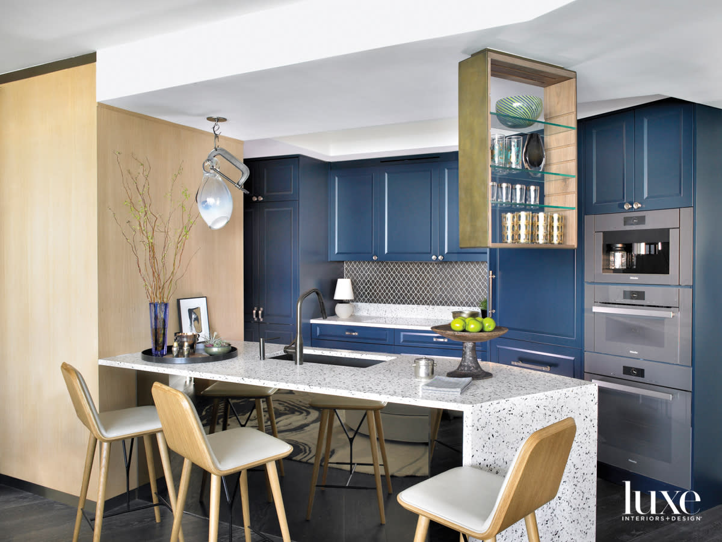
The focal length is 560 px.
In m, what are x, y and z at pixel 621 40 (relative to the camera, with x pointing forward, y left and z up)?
(2.11, -0.99, 0.88)

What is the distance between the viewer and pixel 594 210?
3.43 m

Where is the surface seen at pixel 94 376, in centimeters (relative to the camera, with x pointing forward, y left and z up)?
(294, 141, -56)

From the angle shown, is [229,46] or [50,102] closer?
[229,46]

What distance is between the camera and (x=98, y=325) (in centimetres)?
291

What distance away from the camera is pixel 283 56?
2.36m

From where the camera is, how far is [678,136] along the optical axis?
3.03 m

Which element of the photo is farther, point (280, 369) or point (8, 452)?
point (8, 452)

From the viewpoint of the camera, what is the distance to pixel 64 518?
2.89 m

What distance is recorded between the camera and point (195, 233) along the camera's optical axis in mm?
3467

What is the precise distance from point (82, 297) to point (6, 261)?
72 cm

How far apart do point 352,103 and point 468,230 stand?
3.42 feet

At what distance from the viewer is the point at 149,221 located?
318 centimetres

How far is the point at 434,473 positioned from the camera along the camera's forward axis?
203 cm

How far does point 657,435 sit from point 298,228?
10.1 feet

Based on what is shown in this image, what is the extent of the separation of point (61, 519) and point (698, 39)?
144 inches

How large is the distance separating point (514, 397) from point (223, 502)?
5.05 ft

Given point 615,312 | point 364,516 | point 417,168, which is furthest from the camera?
point 417,168

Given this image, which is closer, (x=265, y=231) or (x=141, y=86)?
(x=141, y=86)

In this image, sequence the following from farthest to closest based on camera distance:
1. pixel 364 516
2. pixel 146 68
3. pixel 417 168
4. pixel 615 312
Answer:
pixel 417 168
pixel 615 312
pixel 146 68
pixel 364 516

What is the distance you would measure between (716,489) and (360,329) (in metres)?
2.71

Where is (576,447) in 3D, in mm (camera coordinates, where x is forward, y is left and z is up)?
(2139, -830, -678)

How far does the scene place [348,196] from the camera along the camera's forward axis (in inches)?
201
